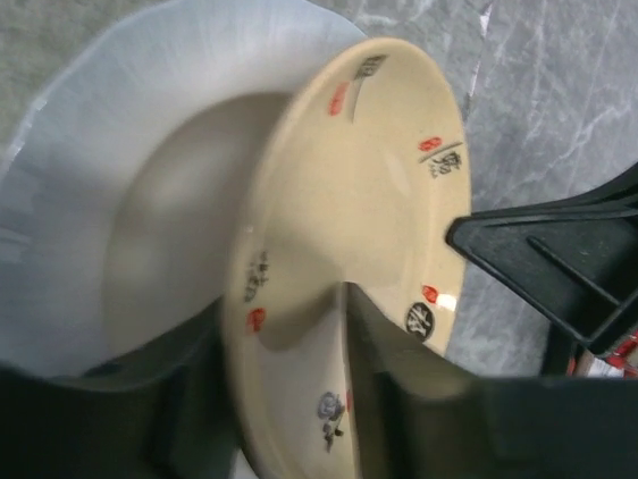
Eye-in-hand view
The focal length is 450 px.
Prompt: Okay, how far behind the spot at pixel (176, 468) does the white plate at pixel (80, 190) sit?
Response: about 0.060 m

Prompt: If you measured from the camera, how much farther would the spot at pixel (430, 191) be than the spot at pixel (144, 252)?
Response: about 0.049 m

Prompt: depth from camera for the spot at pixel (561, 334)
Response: about 0.436 m

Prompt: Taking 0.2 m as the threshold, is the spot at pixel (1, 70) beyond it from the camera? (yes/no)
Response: no

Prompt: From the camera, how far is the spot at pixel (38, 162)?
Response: about 0.122 m

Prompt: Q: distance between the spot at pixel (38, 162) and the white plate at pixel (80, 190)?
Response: about 0.013 m

